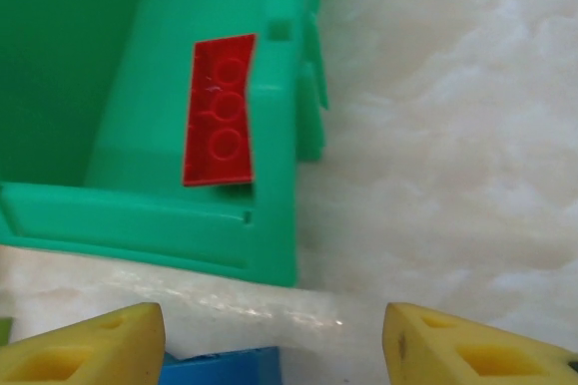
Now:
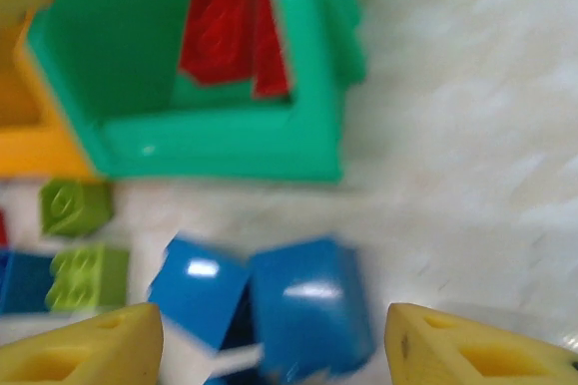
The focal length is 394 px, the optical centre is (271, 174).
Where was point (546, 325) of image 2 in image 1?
out of view
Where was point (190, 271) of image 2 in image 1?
hidden
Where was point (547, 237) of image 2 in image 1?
hidden
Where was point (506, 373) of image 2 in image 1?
on the gripper
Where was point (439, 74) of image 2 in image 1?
[377, 167]
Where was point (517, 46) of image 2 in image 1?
[452, 152]
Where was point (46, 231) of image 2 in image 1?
out of view
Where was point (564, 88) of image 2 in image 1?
[491, 204]
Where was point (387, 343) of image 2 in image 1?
on the gripper
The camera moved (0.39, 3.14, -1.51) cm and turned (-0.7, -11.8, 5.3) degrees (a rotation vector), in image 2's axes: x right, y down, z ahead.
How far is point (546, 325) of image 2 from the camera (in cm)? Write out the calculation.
Match in image 1: out of view, so can't triangulate
Estimated depth ≈ 12.1 cm
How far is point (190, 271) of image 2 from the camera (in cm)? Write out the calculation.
Match in image 1: hidden, so can't triangulate
Estimated depth ≈ 14.9 cm
